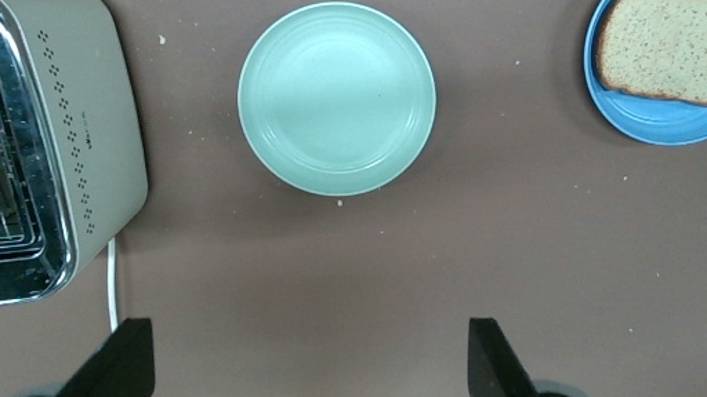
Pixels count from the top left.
Compared with the jaws, the toaster at [15, 72] is off to the left.
Aligning the fingers with the toaster at [15, 72], as seen in the wrist camera, takes a vertical move of 3 inches up.
Looking down the gripper's axis, the fingertips are behind the toaster at [15, 72] by 9 inches.
